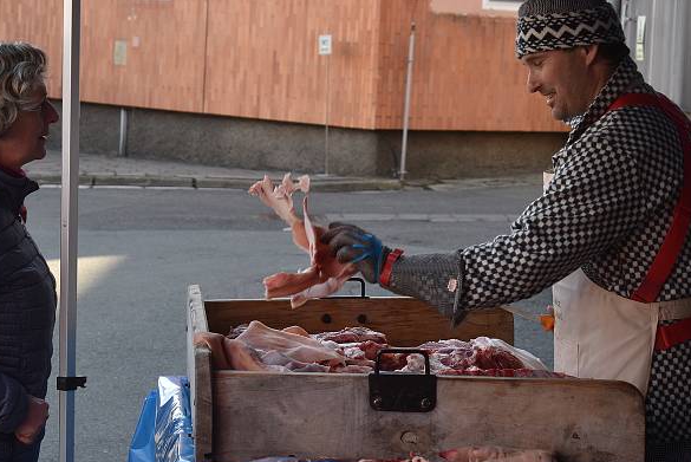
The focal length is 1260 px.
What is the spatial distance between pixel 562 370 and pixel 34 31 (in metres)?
17.5

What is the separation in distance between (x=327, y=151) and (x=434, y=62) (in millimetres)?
1878

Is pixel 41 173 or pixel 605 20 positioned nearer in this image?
pixel 605 20

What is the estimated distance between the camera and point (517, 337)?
859cm

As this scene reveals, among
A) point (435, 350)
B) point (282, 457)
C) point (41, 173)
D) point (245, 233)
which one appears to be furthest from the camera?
point (41, 173)

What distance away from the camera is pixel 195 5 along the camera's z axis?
18.0 metres

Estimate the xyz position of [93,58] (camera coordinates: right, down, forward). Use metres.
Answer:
(-3.83, -2.63, 19.10)

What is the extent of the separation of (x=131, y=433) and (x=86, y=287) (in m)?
3.42

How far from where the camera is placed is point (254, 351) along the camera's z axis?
327cm

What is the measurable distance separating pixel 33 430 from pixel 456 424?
1098 millimetres

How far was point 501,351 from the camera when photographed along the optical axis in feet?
11.6

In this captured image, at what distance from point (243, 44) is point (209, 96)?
96cm

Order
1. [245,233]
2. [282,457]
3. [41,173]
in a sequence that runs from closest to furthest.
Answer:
[282,457]
[245,233]
[41,173]

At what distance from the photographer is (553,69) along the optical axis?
10.7 feet

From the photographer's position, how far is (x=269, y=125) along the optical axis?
1767 centimetres

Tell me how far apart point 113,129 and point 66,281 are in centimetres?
1553

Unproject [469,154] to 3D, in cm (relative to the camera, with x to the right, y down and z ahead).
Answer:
(170, -106, 1735)

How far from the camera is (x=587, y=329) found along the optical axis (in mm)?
3260

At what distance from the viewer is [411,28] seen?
1658 cm

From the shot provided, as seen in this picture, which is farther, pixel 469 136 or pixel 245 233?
pixel 469 136

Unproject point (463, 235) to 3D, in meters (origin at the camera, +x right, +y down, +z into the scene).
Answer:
(1.19, 0.05, 12.69)

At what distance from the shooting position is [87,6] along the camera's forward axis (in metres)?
19.0
